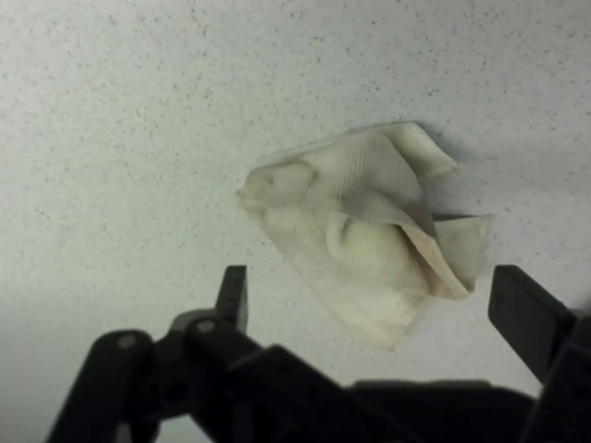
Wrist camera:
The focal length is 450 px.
cloth pixel: (357,246)
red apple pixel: no red apple in view
the point at (304,224) depth from viewpoint (millimetres): 325
